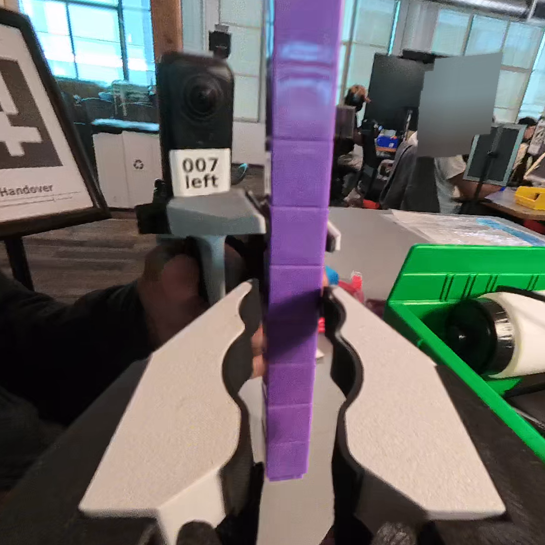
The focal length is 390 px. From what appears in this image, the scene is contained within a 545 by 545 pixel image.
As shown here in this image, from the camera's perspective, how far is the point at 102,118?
451.5cm

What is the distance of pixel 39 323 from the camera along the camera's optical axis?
1.163 feet

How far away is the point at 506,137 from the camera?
207.6 centimetres

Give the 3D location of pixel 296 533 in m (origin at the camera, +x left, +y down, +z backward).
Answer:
(-0.013, 0.136, -0.182)

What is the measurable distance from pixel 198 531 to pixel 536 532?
0.054m

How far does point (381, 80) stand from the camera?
515.5cm

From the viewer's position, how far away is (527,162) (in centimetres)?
349.0

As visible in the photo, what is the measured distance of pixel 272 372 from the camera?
0.473 feet

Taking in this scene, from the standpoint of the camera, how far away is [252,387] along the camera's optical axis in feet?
0.951

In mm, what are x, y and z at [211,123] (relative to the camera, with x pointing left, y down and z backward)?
(36, -90, -262)

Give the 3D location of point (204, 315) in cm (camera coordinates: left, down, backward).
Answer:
(1.9, 1.4, -11.3)

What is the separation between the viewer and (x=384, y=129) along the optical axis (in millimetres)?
5106

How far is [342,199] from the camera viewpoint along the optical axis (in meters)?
4.842
